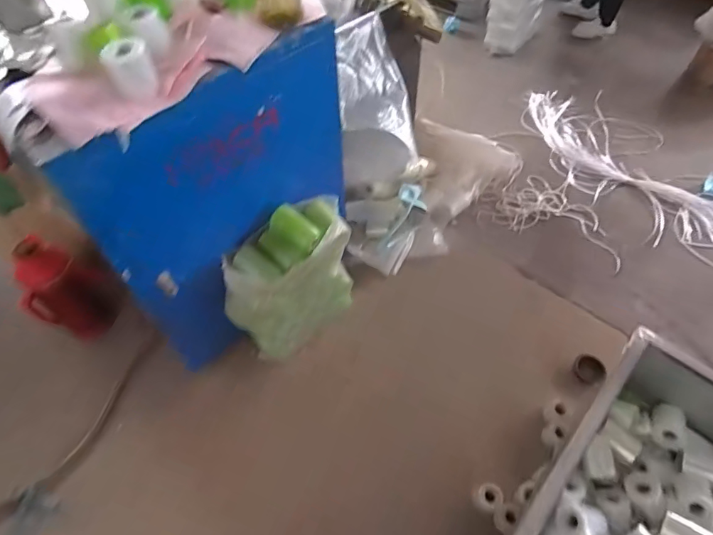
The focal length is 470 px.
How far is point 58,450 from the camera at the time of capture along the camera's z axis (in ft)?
4.012

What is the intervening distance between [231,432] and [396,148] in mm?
1018

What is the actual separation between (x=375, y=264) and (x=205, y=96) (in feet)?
2.866

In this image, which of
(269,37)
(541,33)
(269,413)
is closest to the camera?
(269,37)

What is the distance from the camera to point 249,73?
890 millimetres

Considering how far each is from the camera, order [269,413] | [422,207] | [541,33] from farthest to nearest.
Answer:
[541,33], [422,207], [269,413]

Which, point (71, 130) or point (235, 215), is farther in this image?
point (235, 215)

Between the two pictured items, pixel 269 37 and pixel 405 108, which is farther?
pixel 405 108

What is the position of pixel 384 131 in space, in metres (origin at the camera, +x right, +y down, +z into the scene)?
(0.085, -0.424, 1.420)

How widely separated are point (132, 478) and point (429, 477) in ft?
3.069

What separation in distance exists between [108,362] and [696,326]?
1704 mm

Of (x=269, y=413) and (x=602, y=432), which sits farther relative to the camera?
(x=269, y=413)

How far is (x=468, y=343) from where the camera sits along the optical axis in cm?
167.5

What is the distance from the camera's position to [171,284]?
3.475 ft

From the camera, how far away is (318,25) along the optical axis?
3.110 feet

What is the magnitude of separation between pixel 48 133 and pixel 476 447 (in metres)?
1.507

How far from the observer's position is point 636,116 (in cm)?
198.5

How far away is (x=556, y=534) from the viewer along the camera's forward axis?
1.016m

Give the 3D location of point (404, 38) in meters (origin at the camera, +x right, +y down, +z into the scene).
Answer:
(0.160, -0.774, 1.530)

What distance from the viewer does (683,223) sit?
166.4 centimetres

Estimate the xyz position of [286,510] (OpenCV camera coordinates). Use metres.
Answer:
(-0.225, 0.774, 1.534)

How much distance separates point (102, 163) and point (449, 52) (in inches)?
64.86

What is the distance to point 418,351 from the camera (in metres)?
1.701
